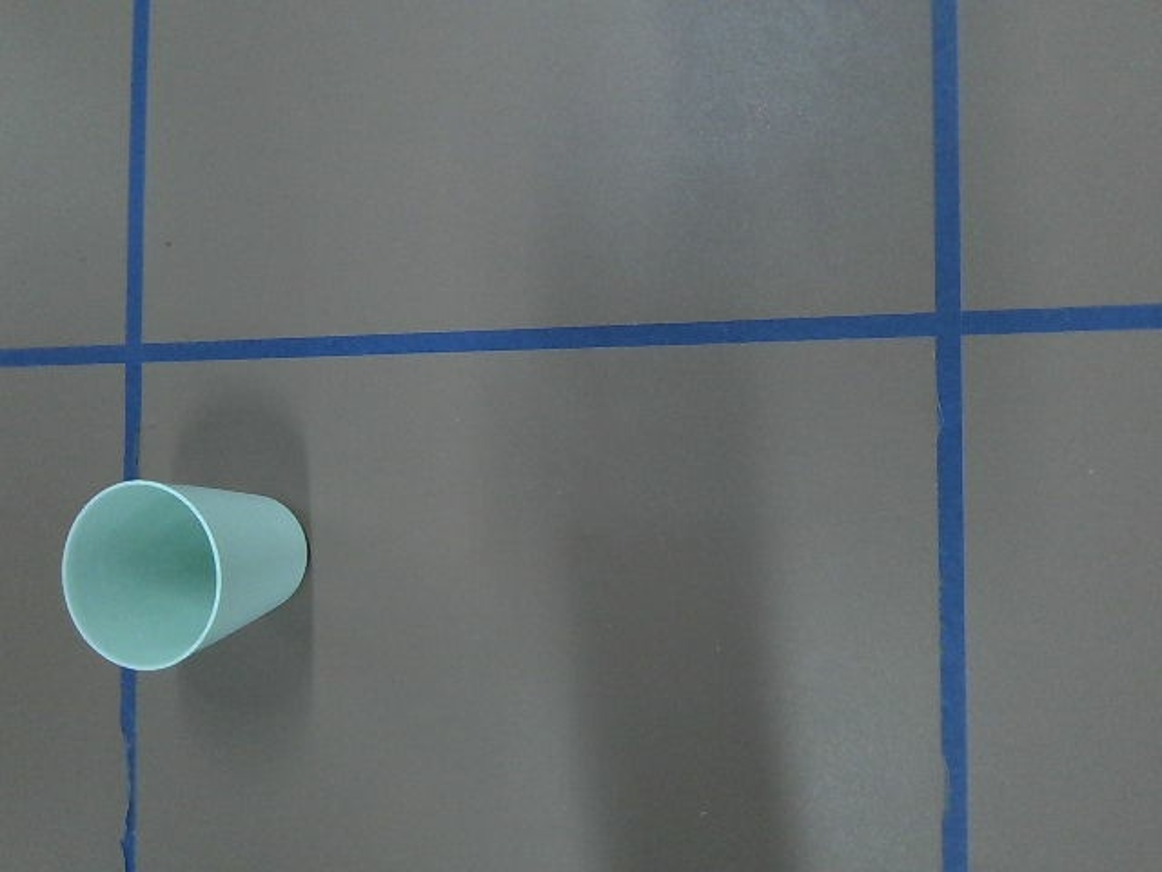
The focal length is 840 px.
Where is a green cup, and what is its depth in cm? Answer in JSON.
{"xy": [171, 567], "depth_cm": 40.6}
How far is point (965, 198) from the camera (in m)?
0.358
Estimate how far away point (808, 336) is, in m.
0.371
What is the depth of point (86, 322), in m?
0.452
